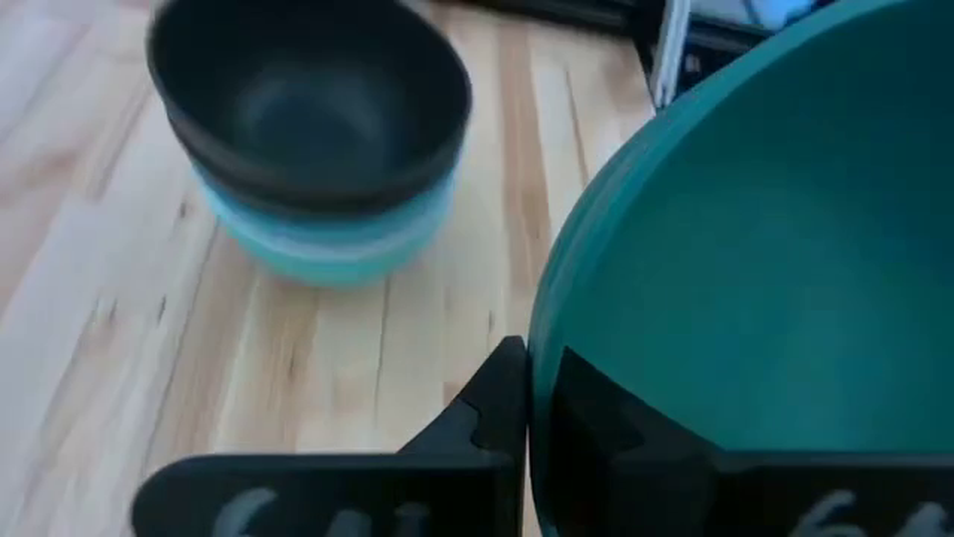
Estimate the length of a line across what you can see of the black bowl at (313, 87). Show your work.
Actual size ≈ 13.7 cm
Edges: (166, 106), (470, 106)
Size in the image = 470 - 166 = 304 px
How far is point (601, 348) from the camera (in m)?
0.117
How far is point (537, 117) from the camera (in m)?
0.483
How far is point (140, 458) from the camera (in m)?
0.261
